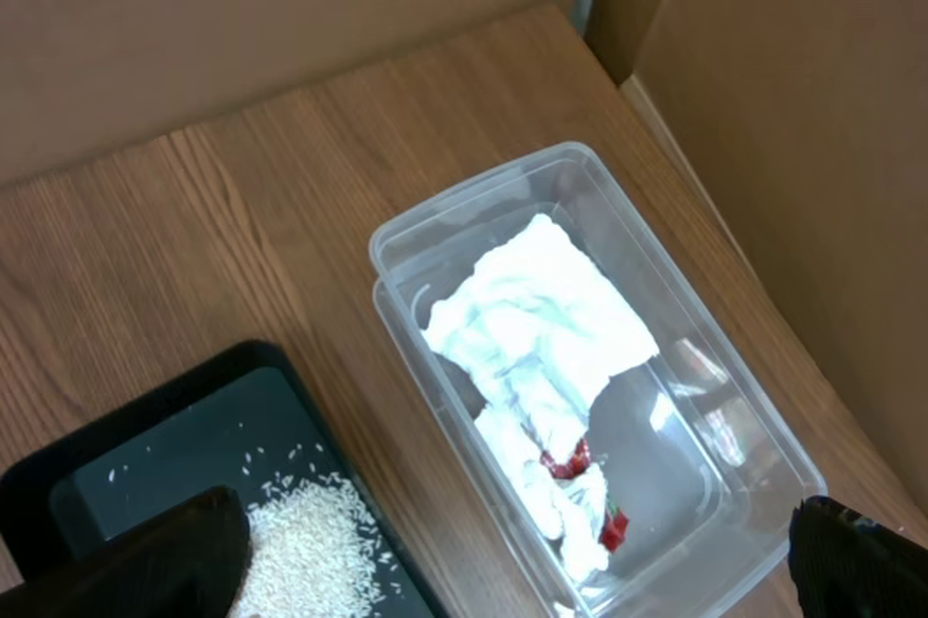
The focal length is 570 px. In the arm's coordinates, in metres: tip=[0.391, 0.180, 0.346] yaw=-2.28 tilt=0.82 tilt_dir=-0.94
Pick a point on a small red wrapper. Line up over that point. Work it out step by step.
Small red wrapper: pixel (614, 529)
Spot straight below the gripper: (407, 516)
Gap right in the image: about 0.151 m
Gap up in the image: about -0.007 m
Image right, in the arm's axes = (cos(yaw), sin(yaw)) = (cos(-2.28), sin(-2.28)) = (-0.651, -0.759)
Image up, in the arm's axes = (-sin(yaw), cos(yaw)) = (0.759, -0.651)
Move = gap right * image right + gap up * image up = 0.151 * (-0.651, -0.759) + (-0.007) * (0.759, -0.651) = (-0.104, -0.110) m
New position = tip + move = (0.391, 0.180) + (-0.104, -0.110) = (0.287, 0.070) m
Length of the move = sqrt((-0.104)^2 + (-0.110)^2) = 0.151 m
Lined up before the move (within 0.02 m)? 0.151 >= 0.02, so no
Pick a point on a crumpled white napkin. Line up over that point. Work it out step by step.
Crumpled white napkin: pixel (538, 334)
Spot straight below the gripper: (407, 516)
Gap right in the image: about 0.088 m
Gap up in the image: about 0.135 m
Image right, in the arm's axes = (cos(yaw), sin(yaw)) = (cos(-2.28), sin(-2.28)) = (-0.651, -0.759)
Image up, in the arm's axes = (-sin(yaw), cos(yaw)) = (0.759, -0.651)
Move = gap right * image right + gap up * image up = 0.088 * (-0.651, -0.759) + 0.135 * (0.759, -0.651) = (0.045, -0.155) m
New position = tip + move = (0.391, 0.180) + (0.045, -0.155) = (0.436, 0.025) m
Length of the move = sqrt(0.045^2 + (-0.155)^2) = 0.161 m
Lined up before the move (within 0.02 m)? 0.161 >= 0.02, so no
